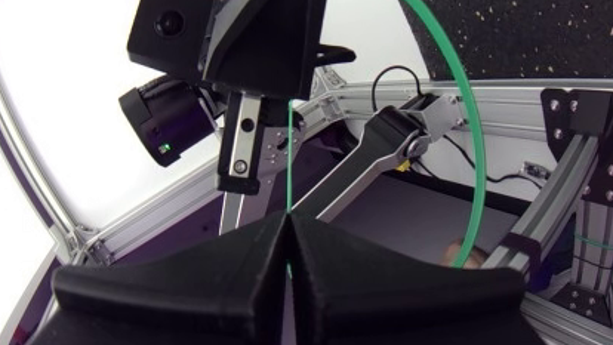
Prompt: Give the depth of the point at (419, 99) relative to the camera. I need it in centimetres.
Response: 52.0

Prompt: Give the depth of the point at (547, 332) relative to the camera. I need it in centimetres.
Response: 43.9

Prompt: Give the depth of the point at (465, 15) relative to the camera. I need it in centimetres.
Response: 38.4

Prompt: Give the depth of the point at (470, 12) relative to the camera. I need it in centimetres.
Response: 37.4

